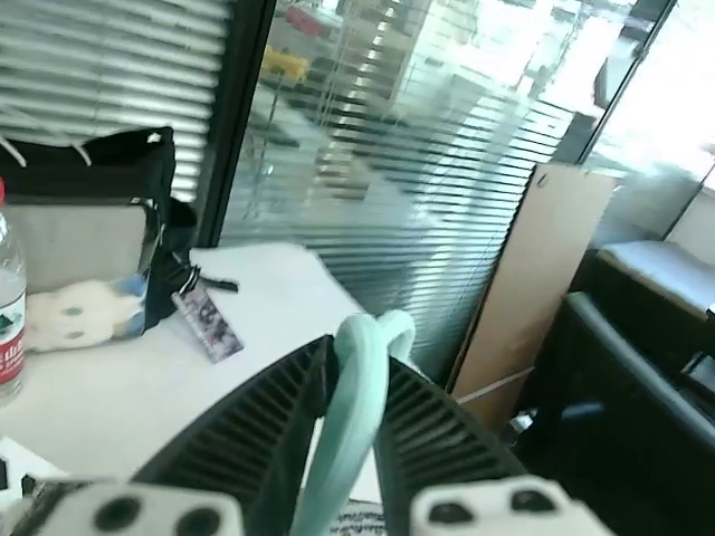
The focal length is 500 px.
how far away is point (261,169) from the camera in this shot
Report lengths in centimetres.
80 cm
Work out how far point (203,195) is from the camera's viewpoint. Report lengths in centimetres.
77 cm
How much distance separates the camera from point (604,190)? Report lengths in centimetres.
132 cm
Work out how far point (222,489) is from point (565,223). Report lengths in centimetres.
131 cm
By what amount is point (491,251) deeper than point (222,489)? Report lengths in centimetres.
119 cm
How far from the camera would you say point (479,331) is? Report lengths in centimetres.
126 cm
